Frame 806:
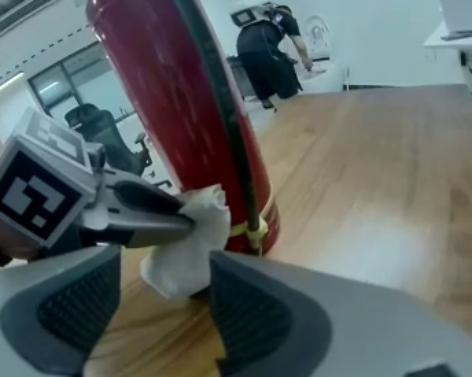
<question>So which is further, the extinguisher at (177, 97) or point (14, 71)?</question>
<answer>Measured from the camera, the farther of the extinguisher at (177, 97) and point (14, 71) is point (14, 71).</answer>
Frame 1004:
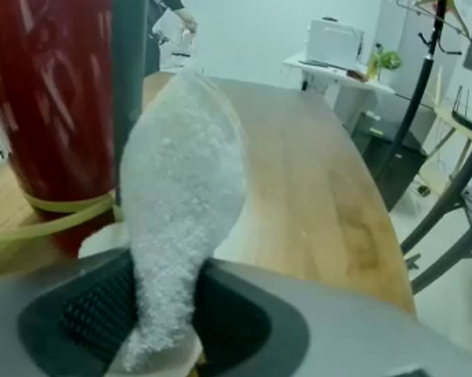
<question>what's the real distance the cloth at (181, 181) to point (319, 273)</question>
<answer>The 3D distance between the cloth at (181, 181) and point (319, 273) comes to 189 mm.</answer>
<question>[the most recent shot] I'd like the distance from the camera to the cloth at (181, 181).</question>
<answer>The range from the camera to the cloth at (181, 181) is 76 mm.</answer>
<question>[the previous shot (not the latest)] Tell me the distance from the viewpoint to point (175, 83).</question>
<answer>In camera coordinates, point (175, 83) has a depth of 166 mm.</answer>
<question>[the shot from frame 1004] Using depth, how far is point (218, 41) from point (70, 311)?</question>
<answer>A string stretched from point (218, 41) to point (70, 311) would measure 2680 mm.</answer>
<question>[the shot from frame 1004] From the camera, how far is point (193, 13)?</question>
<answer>The z-distance from the camera to point (193, 13) is 1920 mm.</answer>
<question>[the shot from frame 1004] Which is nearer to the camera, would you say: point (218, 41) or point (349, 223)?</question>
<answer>Of point (349, 223) and point (218, 41), the one nearer the lens is point (349, 223).</answer>
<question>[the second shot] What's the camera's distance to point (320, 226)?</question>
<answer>The range from the camera to point (320, 226) is 253 mm.</answer>
